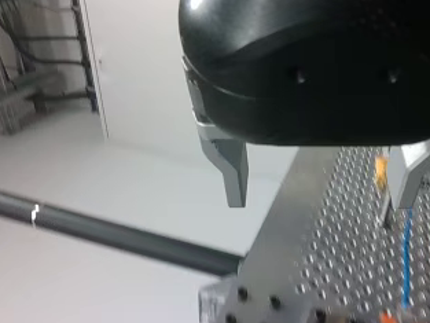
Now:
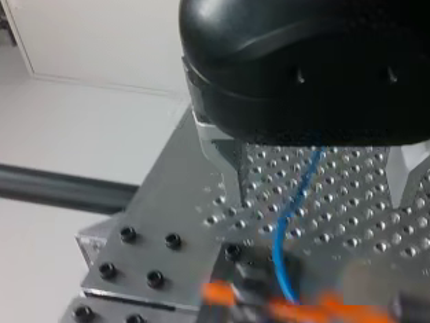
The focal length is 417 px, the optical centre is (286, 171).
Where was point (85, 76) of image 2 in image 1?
[153, 144]
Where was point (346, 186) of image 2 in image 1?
[403, 273]
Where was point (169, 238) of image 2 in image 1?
[272, 299]
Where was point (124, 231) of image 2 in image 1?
[240, 291]
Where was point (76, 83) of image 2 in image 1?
[144, 149]
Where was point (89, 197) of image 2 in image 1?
[202, 261]
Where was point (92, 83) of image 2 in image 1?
[158, 151]
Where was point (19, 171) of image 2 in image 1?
[152, 236]
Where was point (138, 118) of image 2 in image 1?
[195, 186]
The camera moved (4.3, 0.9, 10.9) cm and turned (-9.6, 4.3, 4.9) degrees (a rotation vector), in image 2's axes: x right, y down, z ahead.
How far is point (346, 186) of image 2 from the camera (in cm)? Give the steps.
Match in image 1: (403, 273)
Lens distortion: small
Without the rotation = (403, 273) rotated by (9.6, -4.3, -4.9) degrees = (372, 192)
Disparity in x = 372 - 346 = 26 px
Pixels from centre = 372 - 286 = 86 px
Depth = (focal length × move right - pixels from centre × move ahead) / disparity = (417 × 4.3 - 86 × 10.9) / 26 = (1793.1 - 937.4) / 26 = 855.7 / 26 = 32.9 cm
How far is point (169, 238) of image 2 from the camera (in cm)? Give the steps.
Match in image 1: (272, 299)
Lens distortion: small
Without the rotation = (272, 299) rotated by (9.6, -4.3, -4.9) degrees = (249, 228)
Disparity in x = 249 - 169 = 80 px
Pixels from centre = 249 - 286 = -37 px
Depth = (focal length × move right - pixels from centre × move ahead) / disparity = (417 × 4.3 - (-37) × 10.9) / 80 = (1793.1 - (-403.3)) / 80 = 2196.4 / 80 = 27.5 cm
